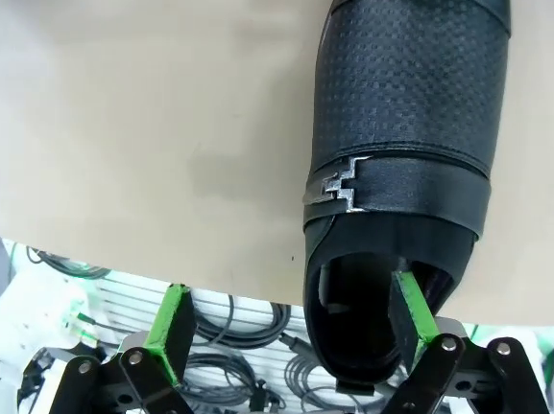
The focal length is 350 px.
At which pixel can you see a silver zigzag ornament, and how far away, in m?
(339,188), 0.138 m

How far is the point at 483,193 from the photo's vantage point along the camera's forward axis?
12.3 cm

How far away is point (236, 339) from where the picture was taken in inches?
20.77

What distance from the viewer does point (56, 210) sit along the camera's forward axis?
278mm

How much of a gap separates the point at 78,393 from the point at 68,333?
584 mm

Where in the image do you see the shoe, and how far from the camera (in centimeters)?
(409,112), 12.7 centimeters

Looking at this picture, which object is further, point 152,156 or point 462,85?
point 152,156

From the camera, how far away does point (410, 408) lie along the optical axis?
6.7cm

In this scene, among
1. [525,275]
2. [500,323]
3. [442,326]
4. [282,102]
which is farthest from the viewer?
[500,323]

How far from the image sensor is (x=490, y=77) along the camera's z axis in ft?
0.394

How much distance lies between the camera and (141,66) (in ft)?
0.651

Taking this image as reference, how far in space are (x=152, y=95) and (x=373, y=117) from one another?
0.145m

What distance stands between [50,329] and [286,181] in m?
0.520

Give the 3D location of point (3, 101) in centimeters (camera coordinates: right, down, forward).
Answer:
(-24.2, -9.3, 22.7)

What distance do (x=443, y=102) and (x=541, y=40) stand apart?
0.109 m

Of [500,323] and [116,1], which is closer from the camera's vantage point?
[116,1]

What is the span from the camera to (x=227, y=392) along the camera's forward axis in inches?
24.66

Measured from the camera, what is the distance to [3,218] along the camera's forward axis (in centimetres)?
30.4

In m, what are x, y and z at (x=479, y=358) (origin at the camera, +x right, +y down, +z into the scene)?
(0.060, 0.045, 0.083)
